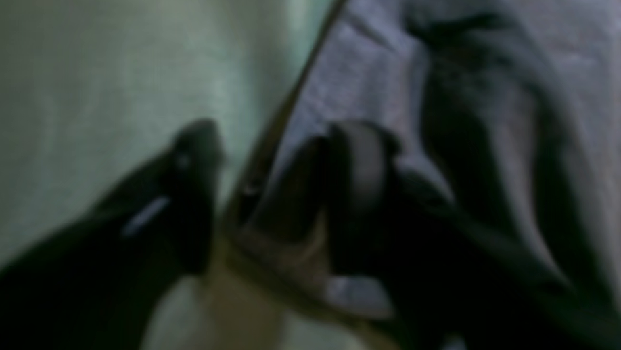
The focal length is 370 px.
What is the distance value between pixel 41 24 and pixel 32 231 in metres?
0.056

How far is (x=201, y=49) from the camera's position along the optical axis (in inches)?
4.33

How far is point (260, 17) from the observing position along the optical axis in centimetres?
11.8

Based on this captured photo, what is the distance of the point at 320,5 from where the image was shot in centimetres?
12.7

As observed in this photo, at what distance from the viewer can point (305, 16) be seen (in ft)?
0.411

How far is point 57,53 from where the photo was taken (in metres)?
0.093

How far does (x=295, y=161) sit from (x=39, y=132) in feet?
0.229

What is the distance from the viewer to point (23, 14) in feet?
0.295

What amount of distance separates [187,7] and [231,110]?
34 mm

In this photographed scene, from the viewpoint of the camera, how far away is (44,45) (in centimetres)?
9.2

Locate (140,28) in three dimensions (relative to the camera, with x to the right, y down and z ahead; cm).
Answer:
(-5.0, -4.3, 10.2)

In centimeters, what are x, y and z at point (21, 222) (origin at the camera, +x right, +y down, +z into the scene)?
(-7.4, 1.2, 8.8)

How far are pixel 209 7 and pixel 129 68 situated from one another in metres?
0.032

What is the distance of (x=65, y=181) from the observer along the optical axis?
93 millimetres
